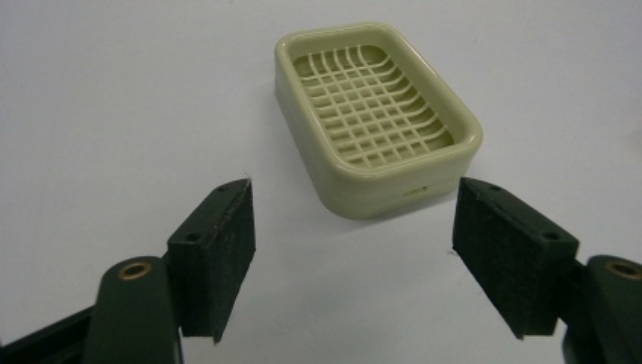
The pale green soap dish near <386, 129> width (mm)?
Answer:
approximately 89 millimeters
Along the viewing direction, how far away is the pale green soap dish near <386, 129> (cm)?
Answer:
approximately 18.6 centimeters
